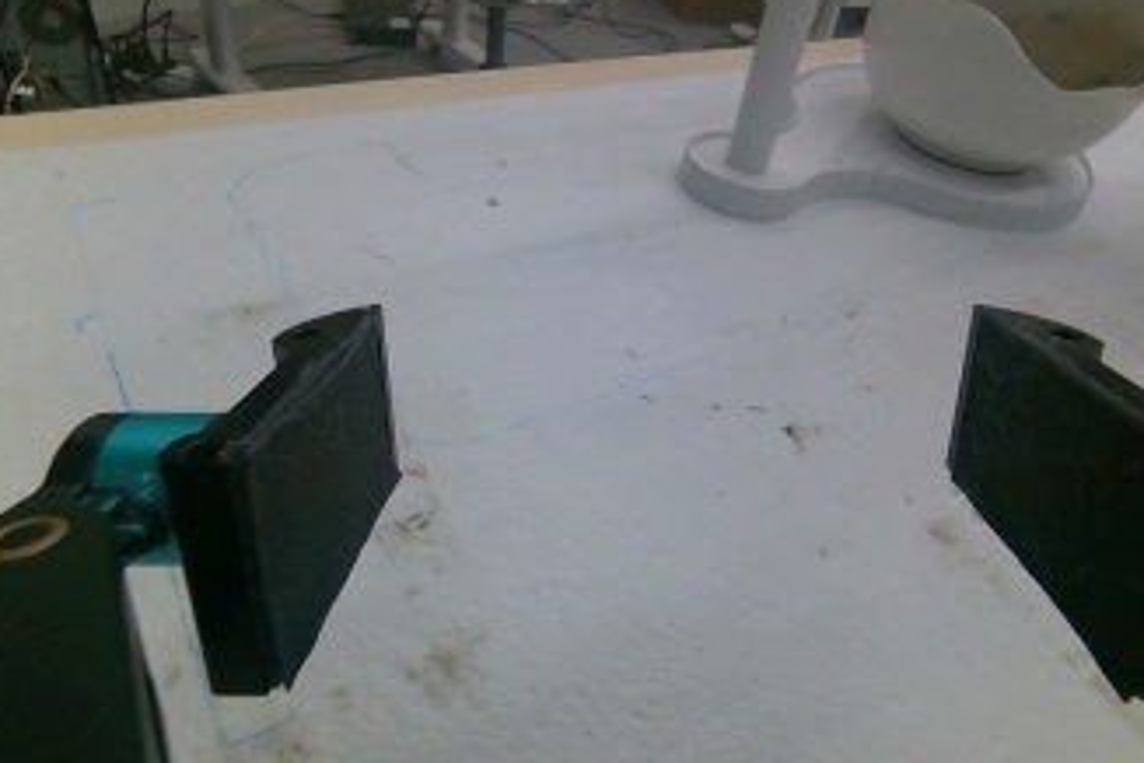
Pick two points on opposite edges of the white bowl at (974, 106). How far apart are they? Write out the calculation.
Actual size ≈ 12.3 cm
Edge pixels: (871, 11), (1106, 134)
Apparent size = √((1106 - 871)² + (134 - 11)²) = 265 px
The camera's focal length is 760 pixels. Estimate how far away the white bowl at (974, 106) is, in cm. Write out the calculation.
Depth = focal length × actual size / apparent size = 760 × 12.3 / 265 = 35.3 cm
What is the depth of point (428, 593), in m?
0.179
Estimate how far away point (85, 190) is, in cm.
27.8
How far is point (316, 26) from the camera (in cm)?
204.6
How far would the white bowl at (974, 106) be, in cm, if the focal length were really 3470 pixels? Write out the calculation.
Depth = focal length × actual size / apparent size = 3470 × 12.3 / 265 = 161.1 cm
